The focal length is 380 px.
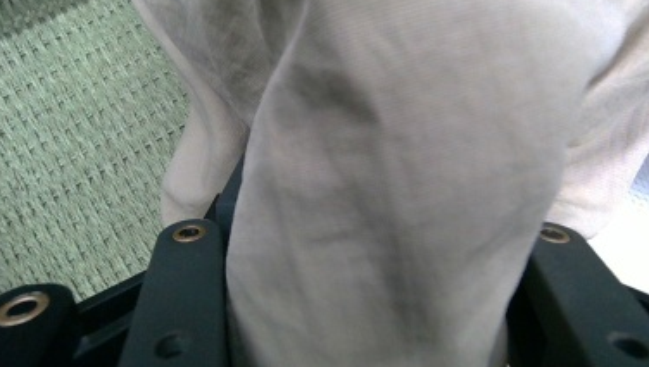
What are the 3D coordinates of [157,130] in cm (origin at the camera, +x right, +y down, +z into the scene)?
(-13.8, -4.4, 31.0)

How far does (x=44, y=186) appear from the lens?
296 mm

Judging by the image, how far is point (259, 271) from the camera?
67 mm

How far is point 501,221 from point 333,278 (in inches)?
1.16

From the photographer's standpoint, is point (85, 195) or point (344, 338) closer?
point (344, 338)

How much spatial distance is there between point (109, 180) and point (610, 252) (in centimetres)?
41.7

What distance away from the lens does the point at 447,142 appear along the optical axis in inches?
2.28

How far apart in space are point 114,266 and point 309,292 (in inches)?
10.92

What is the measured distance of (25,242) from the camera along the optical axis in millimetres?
287

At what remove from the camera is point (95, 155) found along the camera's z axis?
0.303 metres

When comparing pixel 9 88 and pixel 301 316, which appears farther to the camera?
pixel 9 88

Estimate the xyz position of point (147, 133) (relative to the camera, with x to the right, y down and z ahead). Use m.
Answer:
(-0.147, -0.041, 0.309)

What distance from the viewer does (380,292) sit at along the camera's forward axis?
6.3 cm

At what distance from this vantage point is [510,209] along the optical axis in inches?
2.44

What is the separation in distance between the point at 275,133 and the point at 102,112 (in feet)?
1.001

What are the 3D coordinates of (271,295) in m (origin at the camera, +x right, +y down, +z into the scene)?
(-0.009, 0.020, 0.066)

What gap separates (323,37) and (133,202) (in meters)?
0.286

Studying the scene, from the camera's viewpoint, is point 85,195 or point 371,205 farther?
point 85,195

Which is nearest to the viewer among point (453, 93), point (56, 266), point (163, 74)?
point (453, 93)

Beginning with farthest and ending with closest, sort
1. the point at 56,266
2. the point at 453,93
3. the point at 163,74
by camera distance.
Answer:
the point at 163,74 > the point at 56,266 > the point at 453,93

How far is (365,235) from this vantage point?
6.2 centimetres

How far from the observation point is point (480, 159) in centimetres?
5.9
